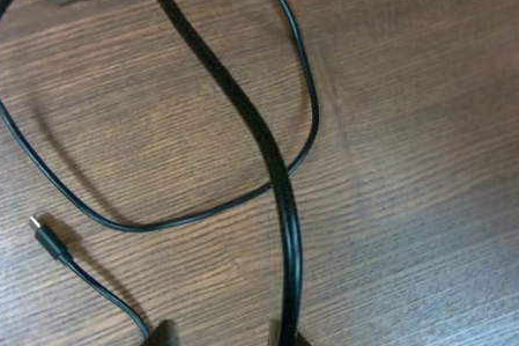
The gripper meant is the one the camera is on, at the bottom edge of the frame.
The lateral move that lines the hand up with the tiny plug at column 52, row 243 is 84 mm left.
Measured along the approach axis, the fingertips are short of the tiny plug at column 52, row 243 by 80 mm.
